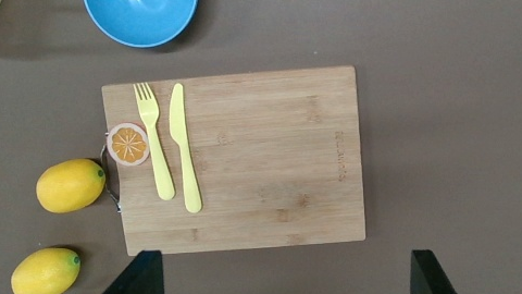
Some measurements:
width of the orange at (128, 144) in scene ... 5.5 cm.
